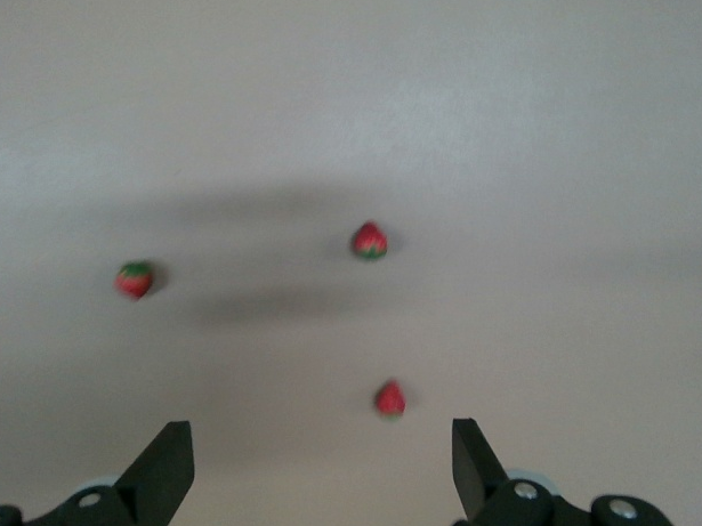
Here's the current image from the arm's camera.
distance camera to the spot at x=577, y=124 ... 40.9 cm.
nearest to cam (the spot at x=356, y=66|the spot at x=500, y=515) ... The spot at x=500, y=515.
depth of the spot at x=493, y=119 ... 40.7 cm.
